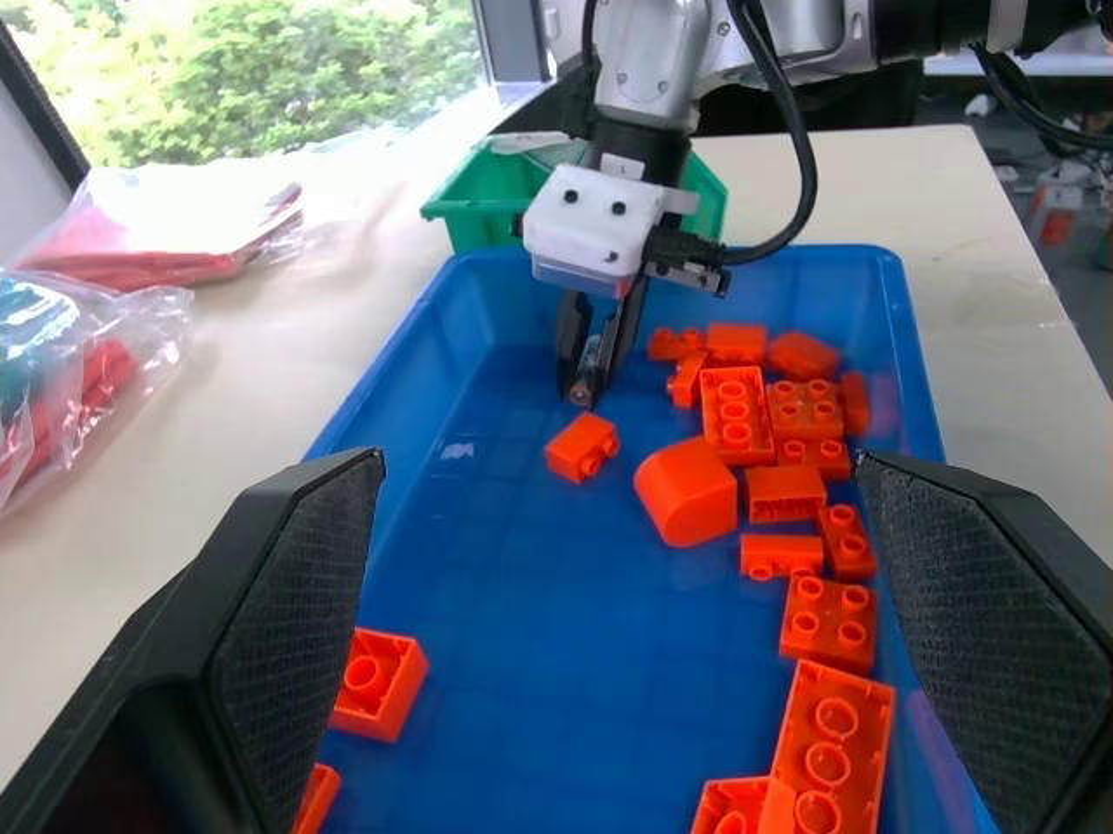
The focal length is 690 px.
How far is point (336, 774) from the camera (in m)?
0.217
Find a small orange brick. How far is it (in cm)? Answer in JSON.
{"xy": [583, 449], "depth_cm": 31.0}
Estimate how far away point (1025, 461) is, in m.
0.293
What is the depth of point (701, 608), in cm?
25.5
